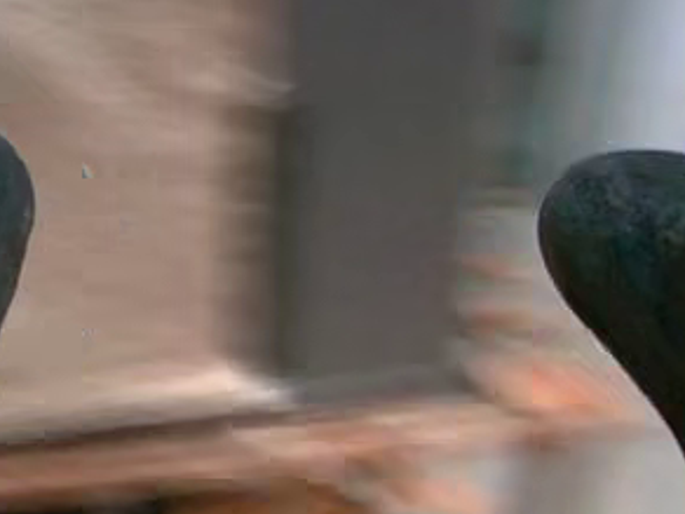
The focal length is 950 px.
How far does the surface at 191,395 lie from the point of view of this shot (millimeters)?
The depth is 414 mm.
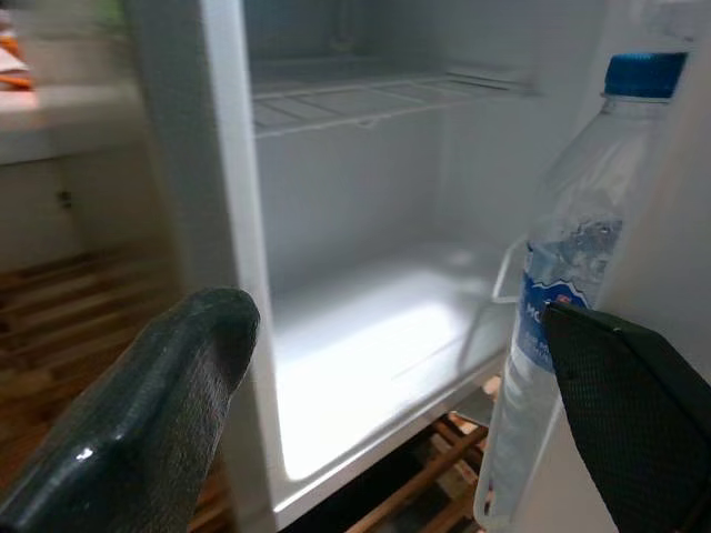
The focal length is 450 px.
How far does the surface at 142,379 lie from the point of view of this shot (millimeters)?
The depth is 63 mm.
